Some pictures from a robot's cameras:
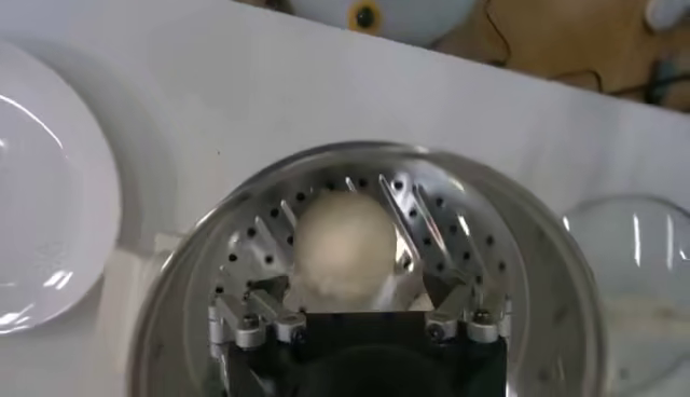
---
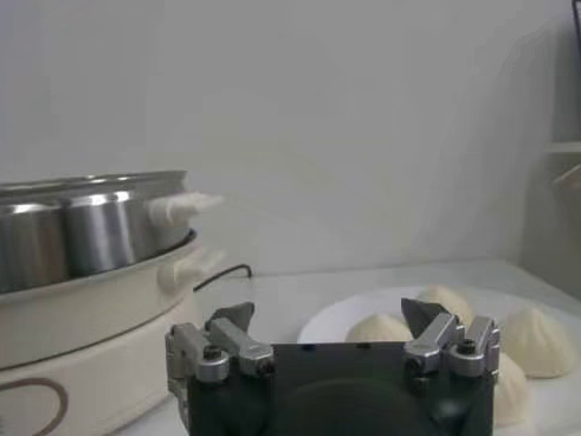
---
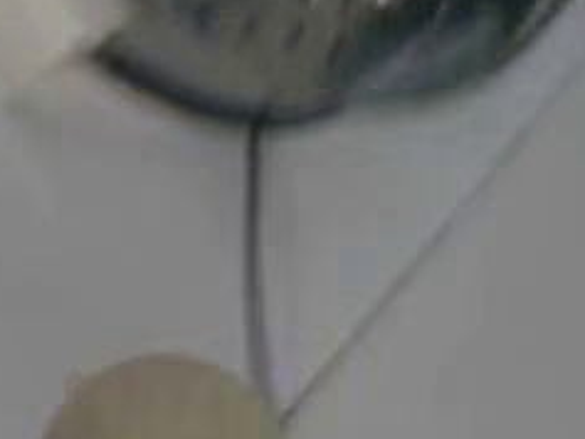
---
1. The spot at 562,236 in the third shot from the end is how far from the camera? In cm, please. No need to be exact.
~22 centimetres
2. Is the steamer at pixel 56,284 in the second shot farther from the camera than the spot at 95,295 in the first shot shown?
nope
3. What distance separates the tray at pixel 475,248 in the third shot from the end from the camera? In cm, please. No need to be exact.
~29 centimetres
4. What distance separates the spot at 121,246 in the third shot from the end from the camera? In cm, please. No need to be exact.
~40 centimetres
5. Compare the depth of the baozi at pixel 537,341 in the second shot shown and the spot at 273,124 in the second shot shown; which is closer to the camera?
the baozi at pixel 537,341 in the second shot shown
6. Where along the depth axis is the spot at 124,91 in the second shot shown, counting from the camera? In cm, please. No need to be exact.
~72 centimetres
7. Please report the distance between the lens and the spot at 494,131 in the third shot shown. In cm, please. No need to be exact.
~69 centimetres
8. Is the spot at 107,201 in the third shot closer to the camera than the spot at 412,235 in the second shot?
yep
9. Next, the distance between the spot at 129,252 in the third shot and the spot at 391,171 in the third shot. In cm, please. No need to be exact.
~22 centimetres
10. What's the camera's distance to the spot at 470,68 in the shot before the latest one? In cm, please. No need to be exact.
~71 centimetres
